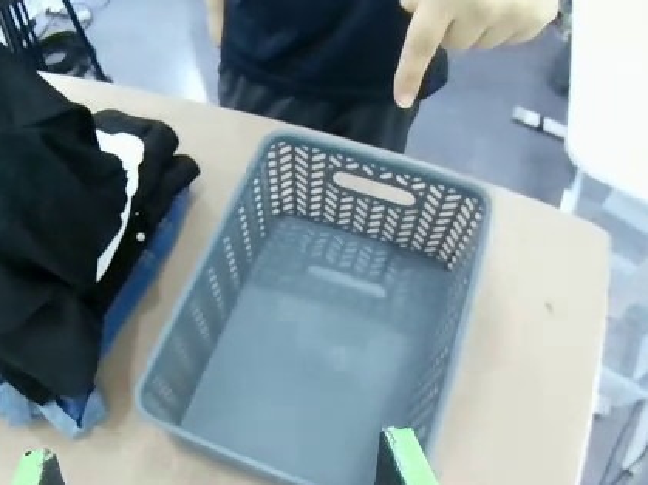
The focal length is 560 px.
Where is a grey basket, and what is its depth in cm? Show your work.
Pixel: (313, 335)
Endpoints: (263, 472), (389, 153)
Size in the image = √((389 − 263)² + (472 − 153)²) = 343 px
Real size ≈ 31.7 cm
Depth = focal length × real size ÷ size in the image = 560 × 31.7 ÷ 343 = 51.8 cm
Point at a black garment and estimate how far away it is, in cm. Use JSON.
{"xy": [375, 122], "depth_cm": 86.2}
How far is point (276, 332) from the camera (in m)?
0.56
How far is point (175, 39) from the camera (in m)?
2.12
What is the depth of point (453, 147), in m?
1.79
